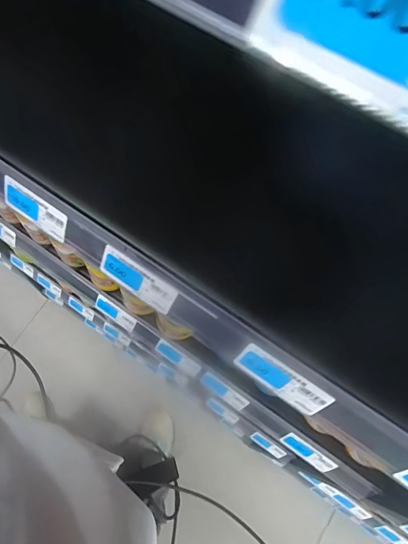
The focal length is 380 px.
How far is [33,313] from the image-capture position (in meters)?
1.372

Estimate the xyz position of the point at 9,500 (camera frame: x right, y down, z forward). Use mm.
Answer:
(-129, 151, 231)

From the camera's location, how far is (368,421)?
0.337 meters

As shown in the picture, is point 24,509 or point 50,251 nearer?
point 24,509

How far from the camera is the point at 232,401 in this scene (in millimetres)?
638

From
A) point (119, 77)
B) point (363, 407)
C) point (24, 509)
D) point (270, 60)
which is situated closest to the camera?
point (270, 60)

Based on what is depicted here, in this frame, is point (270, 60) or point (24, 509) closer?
point (270, 60)

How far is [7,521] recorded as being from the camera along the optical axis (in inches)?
8.42

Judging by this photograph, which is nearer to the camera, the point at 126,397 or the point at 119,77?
the point at 119,77

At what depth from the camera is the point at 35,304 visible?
1.361 metres

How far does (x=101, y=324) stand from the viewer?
972mm

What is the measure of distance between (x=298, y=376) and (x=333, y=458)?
349 millimetres

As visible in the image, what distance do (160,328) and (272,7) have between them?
55.0cm

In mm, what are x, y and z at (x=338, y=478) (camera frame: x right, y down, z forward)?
(198, 319, 633)

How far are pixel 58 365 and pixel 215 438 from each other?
2.058 feet

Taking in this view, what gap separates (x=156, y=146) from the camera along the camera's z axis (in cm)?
48.4

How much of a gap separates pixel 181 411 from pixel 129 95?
1102 millimetres

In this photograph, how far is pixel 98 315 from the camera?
95.4cm

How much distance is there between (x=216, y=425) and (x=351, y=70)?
1.323m

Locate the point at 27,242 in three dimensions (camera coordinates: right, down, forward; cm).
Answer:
(-32.4, -5.4, 65.4)

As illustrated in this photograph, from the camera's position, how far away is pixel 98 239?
34.7 cm

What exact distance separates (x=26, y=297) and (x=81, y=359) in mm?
314

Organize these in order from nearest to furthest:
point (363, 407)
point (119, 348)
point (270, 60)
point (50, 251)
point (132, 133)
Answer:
point (270, 60) < point (363, 407) < point (132, 133) < point (50, 251) < point (119, 348)
